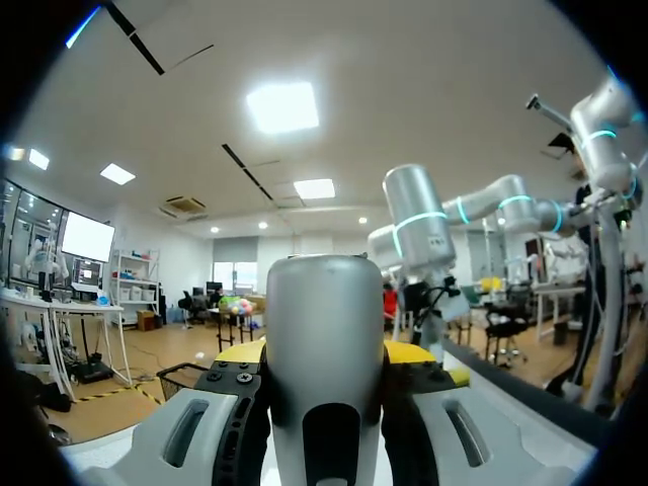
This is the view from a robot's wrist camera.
Depth reading at the spot at 179,234?
(a) 13.7 metres (b) 7.8 metres (c) 4.5 metres (d) 2.5 metres
Answer: (c) 4.5 metres
Depth reading at the spot at 174,287?
(a) 8.8 metres (b) 1.0 metres (c) 2.0 metres (d) 4.2 metres
Answer: (d) 4.2 metres
Depth reading at the spot at 230,250?
(a) 9.2 metres (b) 3.1 metres (c) 5.3 metres
Answer: (c) 5.3 metres
Depth reading at the spot at 366,199?
(a) 6.7 metres (b) 3.9 metres
Answer: (b) 3.9 metres
Depth reading at the spot at 229,201?
(a) 3.7 metres (b) 1.5 metres (c) 2.4 metres (d) 5.7 metres
Answer: (a) 3.7 metres
Depth reading at the spot at 398,102?
(a) 1.0 metres (b) 1.7 metres
Answer: (b) 1.7 metres
